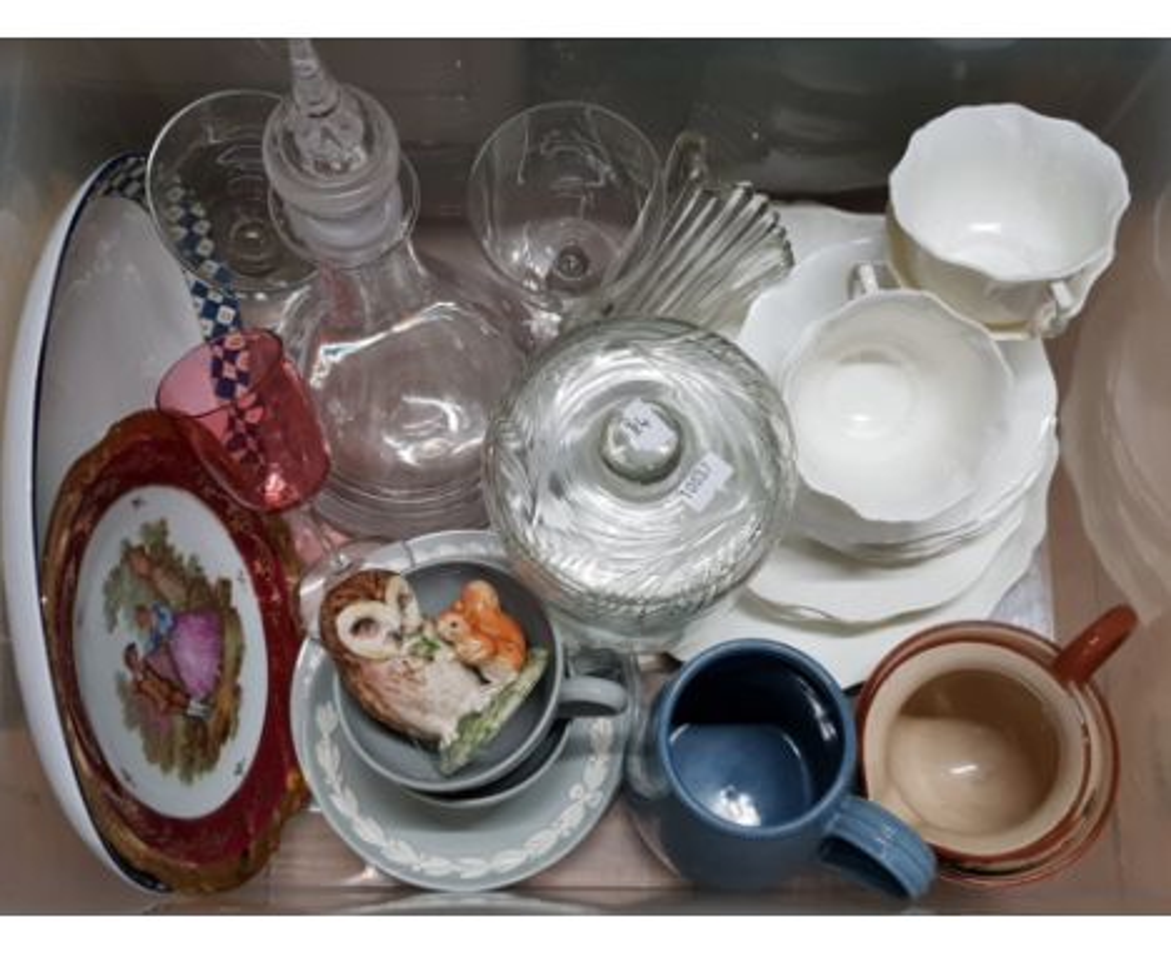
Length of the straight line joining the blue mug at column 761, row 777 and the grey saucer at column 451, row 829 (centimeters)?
roughly 13.6cm

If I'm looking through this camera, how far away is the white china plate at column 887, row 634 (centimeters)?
roughly 91.2cm

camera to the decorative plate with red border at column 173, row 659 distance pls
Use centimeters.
roughly 89.4cm

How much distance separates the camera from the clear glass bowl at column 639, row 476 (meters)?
roughly 0.843m

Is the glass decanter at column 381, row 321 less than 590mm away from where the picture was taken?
no

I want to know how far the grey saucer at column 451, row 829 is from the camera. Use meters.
roughly 0.891m

